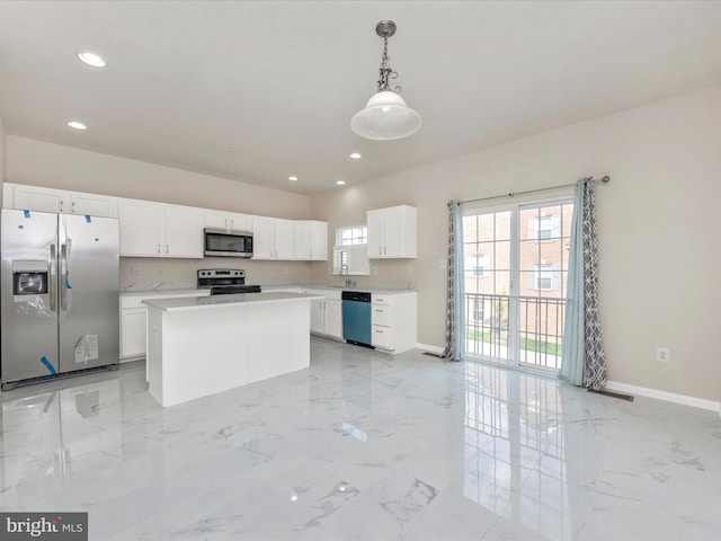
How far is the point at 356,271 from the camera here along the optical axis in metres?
6.00

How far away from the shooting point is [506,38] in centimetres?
223

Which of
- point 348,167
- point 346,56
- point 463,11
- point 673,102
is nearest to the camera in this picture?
point 463,11

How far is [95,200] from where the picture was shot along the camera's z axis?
4.15m

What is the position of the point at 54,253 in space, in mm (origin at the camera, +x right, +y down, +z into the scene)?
(-3368, -192, 3578)

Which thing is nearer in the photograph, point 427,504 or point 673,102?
point 427,504

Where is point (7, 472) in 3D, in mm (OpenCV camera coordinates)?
(-2120, 1214, 1950)

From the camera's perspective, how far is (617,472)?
6.52 ft

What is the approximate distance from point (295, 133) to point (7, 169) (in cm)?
347

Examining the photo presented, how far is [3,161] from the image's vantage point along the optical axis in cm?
374

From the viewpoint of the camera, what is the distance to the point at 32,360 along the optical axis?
11.3 feet

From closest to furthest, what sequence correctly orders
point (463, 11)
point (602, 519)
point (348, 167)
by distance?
point (602, 519)
point (463, 11)
point (348, 167)

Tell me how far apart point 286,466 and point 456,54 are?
10.1 ft

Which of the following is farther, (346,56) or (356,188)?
(356,188)

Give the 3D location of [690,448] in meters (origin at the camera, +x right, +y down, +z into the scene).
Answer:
(2.30, 1.24, 2.26)

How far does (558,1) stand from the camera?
6.32 feet

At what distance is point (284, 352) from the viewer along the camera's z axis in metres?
3.82

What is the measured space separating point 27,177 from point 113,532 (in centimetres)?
452

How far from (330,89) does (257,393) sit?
9.63ft

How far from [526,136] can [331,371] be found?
366 cm

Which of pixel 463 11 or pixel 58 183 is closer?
pixel 463 11

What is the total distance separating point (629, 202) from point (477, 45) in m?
2.27

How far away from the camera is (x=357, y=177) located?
561 centimetres
